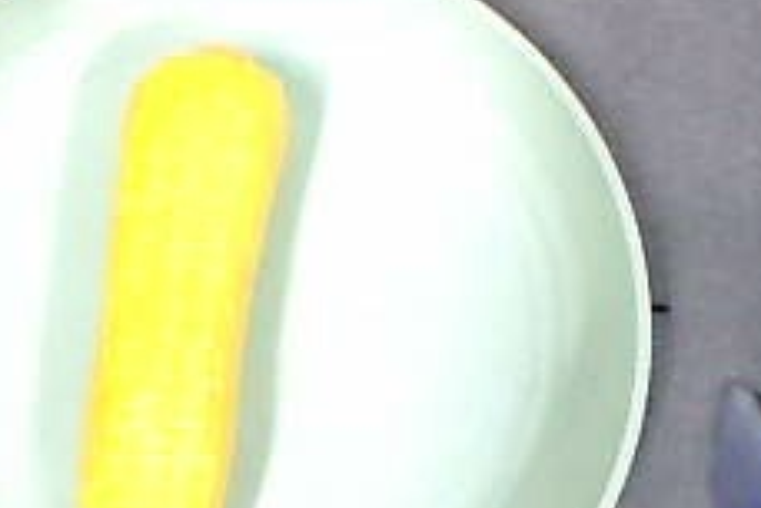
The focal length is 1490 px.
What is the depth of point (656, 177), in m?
0.39
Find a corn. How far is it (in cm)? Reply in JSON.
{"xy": [184, 317], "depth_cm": 33.9}
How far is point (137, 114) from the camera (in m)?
0.36
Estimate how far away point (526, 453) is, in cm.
36.2
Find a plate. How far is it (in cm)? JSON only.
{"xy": [496, 340], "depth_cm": 37.3}
